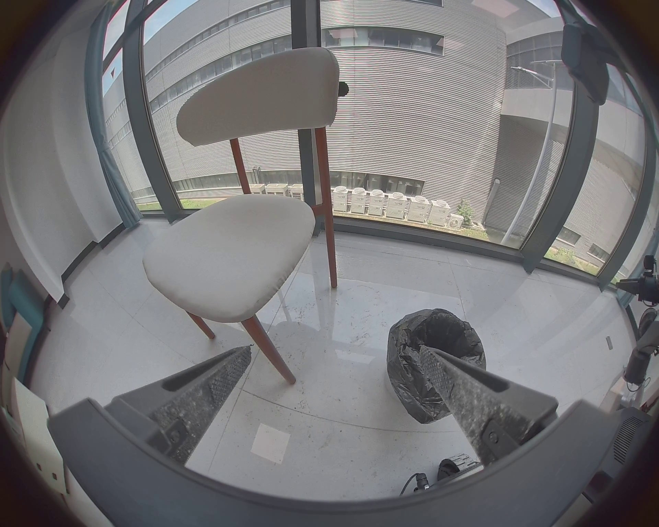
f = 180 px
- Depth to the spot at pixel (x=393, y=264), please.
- Roughly 86.9 cm.
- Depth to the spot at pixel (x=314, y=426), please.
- Roughly 40.7 cm.
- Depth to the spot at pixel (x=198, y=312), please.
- Roughly 21.5 cm.
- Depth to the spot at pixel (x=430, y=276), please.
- Roughly 81.0 cm.
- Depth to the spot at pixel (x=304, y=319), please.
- Roughly 67.8 cm.
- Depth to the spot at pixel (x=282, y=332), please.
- Roughly 64.3 cm.
